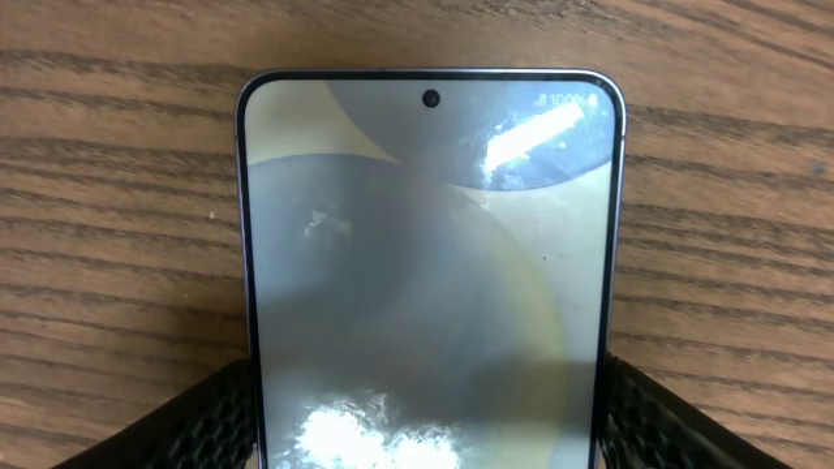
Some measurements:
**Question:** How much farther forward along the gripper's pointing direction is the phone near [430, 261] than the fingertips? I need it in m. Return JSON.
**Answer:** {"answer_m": 0.005}

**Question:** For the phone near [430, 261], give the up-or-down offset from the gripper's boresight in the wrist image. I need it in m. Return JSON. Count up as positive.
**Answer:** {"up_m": 0.029}

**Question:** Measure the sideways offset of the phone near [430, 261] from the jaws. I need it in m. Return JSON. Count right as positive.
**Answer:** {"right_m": 0.003}

